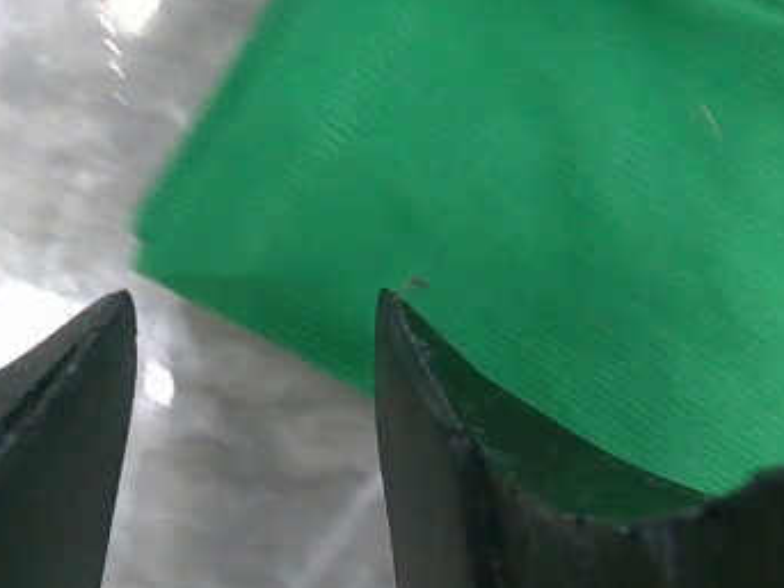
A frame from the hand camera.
<question>Relative to my fingertips, how far to the side is the green fabric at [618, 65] in centimeters? Just the number. Positive means right.</question>
<answer>5.8</answer>
<question>1 centimetre forward along the gripper axis — would that still leave it short of the green fabric?</question>
<answer>yes</answer>
